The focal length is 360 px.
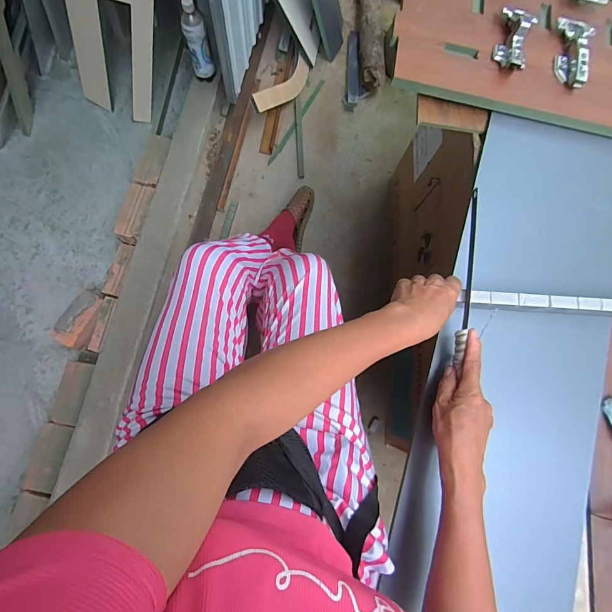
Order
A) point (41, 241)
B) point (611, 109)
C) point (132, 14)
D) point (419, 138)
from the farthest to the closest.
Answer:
point (41, 241) > point (132, 14) > point (419, 138) > point (611, 109)

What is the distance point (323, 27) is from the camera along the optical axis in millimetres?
1249

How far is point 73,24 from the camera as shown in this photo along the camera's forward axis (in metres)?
1.16

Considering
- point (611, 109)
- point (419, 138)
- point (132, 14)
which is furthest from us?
point (132, 14)

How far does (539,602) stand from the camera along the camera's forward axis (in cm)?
48.4

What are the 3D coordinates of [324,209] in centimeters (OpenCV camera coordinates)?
(5.9, -30.0, 113.1)

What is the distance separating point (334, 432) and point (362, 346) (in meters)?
0.17

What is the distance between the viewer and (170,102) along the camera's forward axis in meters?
1.40

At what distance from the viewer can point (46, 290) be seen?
1.18 meters

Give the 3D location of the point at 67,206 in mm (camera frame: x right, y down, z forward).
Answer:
(-843, -351, 1270)

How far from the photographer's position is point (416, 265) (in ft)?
2.97

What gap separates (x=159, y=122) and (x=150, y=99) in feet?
0.27

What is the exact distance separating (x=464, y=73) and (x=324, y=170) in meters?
0.67

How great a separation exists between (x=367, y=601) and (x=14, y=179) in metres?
1.64

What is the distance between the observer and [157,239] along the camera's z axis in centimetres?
100.4

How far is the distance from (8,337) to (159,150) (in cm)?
76.8

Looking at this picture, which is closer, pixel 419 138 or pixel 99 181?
pixel 419 138

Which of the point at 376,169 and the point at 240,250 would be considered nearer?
the point at 240,250

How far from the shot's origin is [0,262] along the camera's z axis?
47.39 inches

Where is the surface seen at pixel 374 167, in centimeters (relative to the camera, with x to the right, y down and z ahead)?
(22.7, -46.2, 121.0)

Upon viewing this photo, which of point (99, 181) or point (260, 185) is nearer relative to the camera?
point (260, 185)

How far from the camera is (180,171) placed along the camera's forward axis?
1.09 meters

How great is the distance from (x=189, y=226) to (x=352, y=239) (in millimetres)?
500
